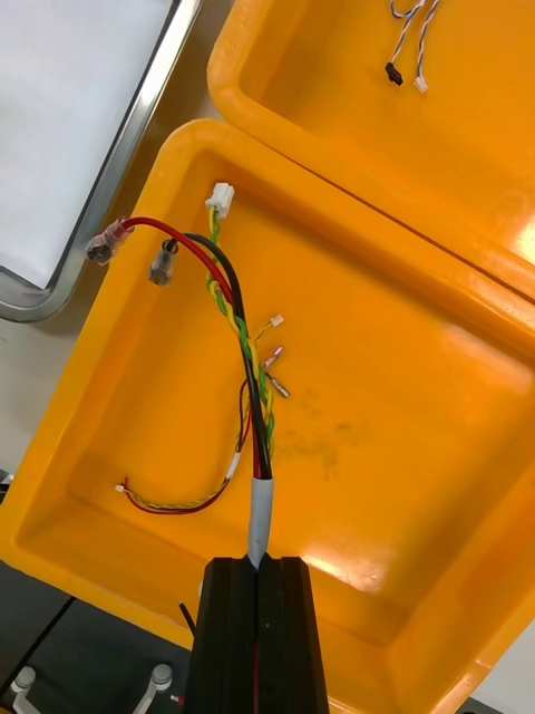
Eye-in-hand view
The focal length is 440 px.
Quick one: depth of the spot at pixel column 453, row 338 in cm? roughly 30.8 centimeters
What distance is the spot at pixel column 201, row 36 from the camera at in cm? roughly 26.9 centimeters
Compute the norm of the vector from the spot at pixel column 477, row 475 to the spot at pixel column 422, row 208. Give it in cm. roughly 21.5 centimeters
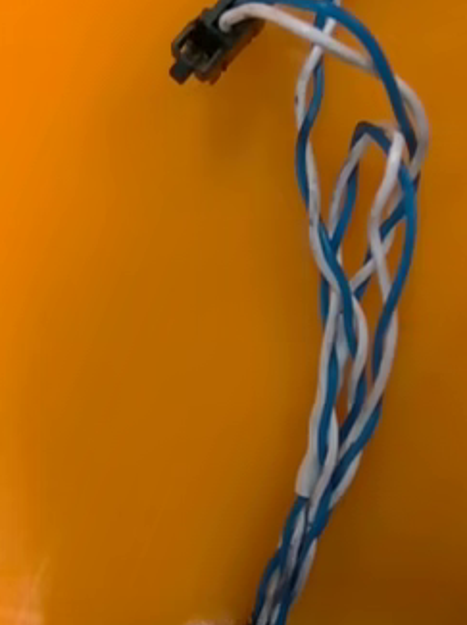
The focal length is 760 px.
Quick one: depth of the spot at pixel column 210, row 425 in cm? roughly 9.4 centimeters
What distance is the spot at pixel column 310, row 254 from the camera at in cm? roughly 8.8 centimeters
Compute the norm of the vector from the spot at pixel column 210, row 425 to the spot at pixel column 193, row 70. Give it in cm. roughly 4.2 centimeters
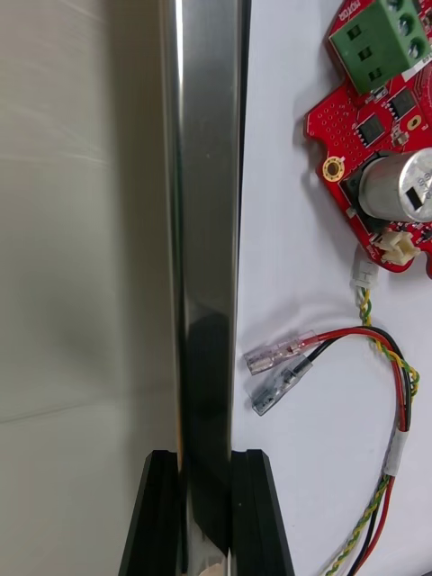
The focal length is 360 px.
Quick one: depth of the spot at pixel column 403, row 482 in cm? roughly 19.2 centimeters
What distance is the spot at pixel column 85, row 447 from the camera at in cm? roughly 11.8 centimeters
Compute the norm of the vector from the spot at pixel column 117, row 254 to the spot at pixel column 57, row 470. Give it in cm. roughly 7.7 centimeters
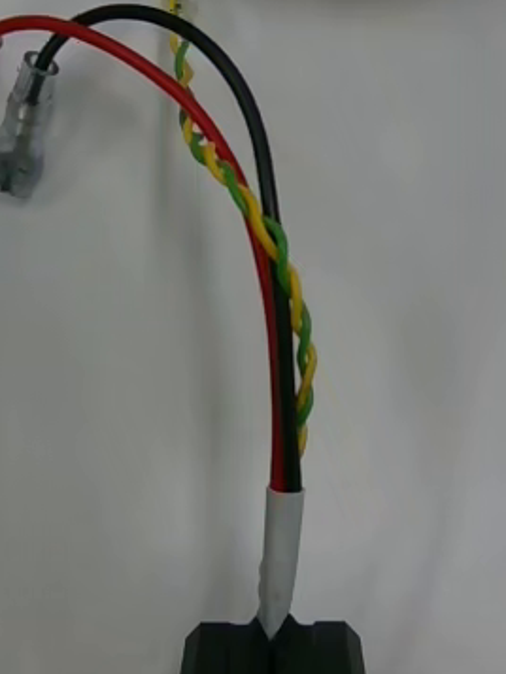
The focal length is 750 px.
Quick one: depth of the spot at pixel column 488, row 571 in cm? roughly 13.9 centimeters
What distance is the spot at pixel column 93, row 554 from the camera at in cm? roughly 13.8 centimeters
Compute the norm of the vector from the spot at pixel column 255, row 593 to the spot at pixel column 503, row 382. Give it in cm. roughly 5.9 centimeters
